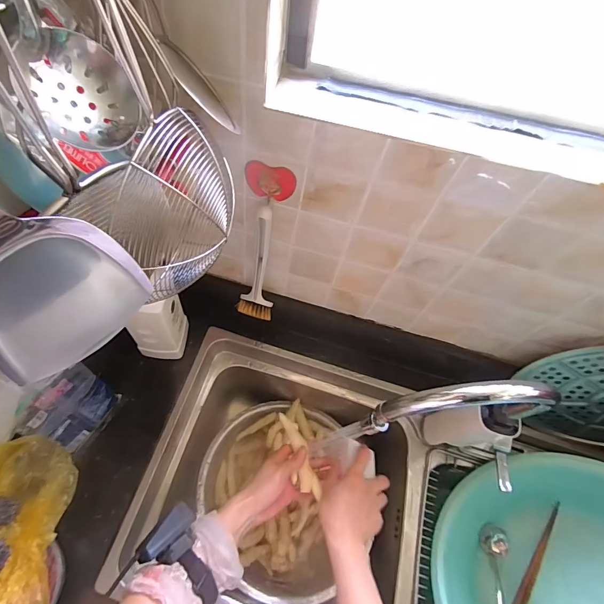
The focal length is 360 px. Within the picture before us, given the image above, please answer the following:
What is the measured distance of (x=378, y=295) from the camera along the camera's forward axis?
56.8 cm

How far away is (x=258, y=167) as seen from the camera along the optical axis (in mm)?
409

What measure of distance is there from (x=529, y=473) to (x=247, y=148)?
2.408 feet

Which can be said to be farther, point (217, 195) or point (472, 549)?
point (472, 549)

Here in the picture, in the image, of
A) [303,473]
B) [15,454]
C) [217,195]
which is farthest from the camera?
[303,473]

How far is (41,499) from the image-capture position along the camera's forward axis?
1.456 feet

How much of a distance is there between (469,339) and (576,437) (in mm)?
261

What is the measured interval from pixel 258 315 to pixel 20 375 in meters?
0.401

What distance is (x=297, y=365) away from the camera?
2.353ft

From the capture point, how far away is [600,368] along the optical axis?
1.795ft

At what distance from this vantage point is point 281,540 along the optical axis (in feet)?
2.257

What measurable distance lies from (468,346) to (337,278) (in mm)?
260

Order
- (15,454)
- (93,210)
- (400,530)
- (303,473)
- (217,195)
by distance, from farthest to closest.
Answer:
(400,530) → (303,473) → (15,454) → (217,195) → (93,210)

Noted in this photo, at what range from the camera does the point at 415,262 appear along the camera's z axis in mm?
475

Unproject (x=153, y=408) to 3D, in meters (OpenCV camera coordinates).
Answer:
(-0.273, 0.189, 0.633)

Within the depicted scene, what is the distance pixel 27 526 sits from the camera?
44.5 centimetres

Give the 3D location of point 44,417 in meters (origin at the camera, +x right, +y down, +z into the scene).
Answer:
(-0.379, 0.167, 0.499)

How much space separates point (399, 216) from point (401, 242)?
0.043 meters

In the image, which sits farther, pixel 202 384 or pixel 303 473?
pixel 202 384

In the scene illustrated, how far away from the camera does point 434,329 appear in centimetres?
61.7

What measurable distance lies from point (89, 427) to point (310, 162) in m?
0.529

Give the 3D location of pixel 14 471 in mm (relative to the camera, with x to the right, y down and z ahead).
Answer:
(-368, 214, 435)

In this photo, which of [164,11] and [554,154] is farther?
[554,154]
